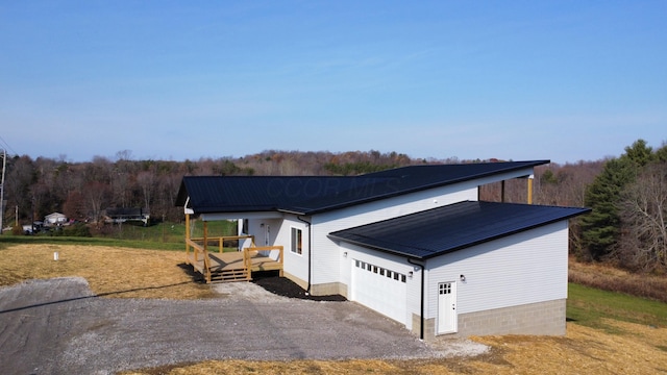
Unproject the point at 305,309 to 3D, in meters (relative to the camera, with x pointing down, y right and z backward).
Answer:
(3.67, -0.83, -14.34)

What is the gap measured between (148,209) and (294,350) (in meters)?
62.0

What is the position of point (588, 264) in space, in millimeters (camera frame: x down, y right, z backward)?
(6762, 22495, -42250)

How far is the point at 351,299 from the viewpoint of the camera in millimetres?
16016

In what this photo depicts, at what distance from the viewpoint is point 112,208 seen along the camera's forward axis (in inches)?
2482

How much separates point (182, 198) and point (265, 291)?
6842 mm

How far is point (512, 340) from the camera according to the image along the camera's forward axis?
13.0m

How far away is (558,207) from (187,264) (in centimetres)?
1563

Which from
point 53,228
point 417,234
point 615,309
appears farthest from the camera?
point 53,228

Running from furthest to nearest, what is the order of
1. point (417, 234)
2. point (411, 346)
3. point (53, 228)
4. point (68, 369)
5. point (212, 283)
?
1. point (53, 228)
2. point (212, 283)
3. point (417, 234)
4. point (411, 346)
5. point (68, 369)

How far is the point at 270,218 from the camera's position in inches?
763

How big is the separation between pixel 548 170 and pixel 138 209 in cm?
5763

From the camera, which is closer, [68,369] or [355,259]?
[68,369]

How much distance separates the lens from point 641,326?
20.3 m

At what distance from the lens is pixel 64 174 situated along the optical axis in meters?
77.4

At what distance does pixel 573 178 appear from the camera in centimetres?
6359

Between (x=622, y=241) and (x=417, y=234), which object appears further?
(x=622, y=241)

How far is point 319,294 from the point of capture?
16422mm

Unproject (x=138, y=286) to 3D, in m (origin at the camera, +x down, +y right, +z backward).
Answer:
(3.52, -6.91, -16.92)

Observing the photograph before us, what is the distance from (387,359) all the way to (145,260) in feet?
52.2

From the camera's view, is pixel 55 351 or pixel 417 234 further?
pixel 417 234

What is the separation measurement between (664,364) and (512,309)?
405cm

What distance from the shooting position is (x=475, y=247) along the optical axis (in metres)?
13.1
